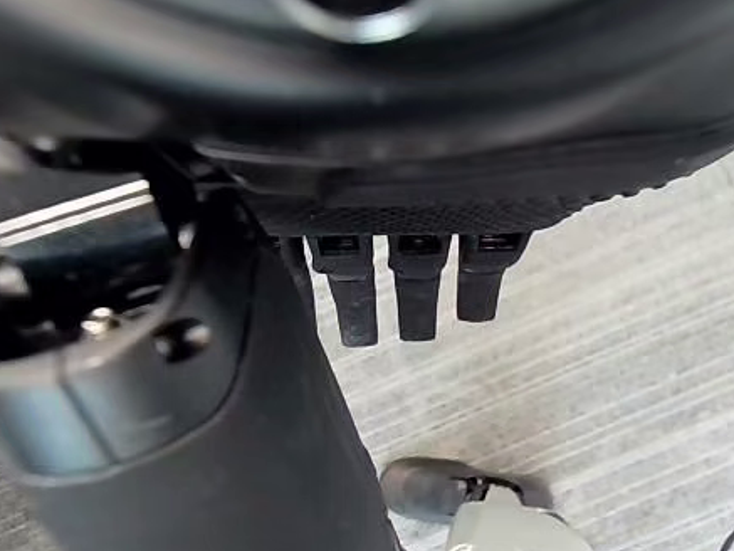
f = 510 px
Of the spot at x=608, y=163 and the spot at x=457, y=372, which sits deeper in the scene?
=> The spot at x=457, y=372
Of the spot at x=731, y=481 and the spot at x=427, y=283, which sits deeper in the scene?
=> The spot at x=731, y=481
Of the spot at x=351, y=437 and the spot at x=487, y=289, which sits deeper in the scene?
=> The spot at x=487, y=289
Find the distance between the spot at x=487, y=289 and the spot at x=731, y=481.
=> 60.0cm
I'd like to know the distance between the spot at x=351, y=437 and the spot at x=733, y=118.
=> 7.4cm
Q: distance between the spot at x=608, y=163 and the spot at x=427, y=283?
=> 9.6cm
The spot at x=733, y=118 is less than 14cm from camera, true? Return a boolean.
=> True
